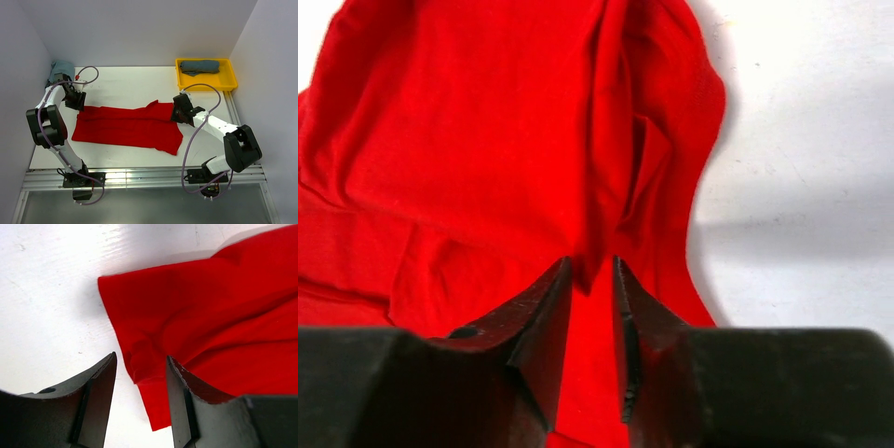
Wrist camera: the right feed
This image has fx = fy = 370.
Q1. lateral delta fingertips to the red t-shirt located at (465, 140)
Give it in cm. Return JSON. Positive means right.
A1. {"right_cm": -6.8}

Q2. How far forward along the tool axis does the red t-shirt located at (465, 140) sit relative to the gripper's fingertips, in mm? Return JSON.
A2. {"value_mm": 75}

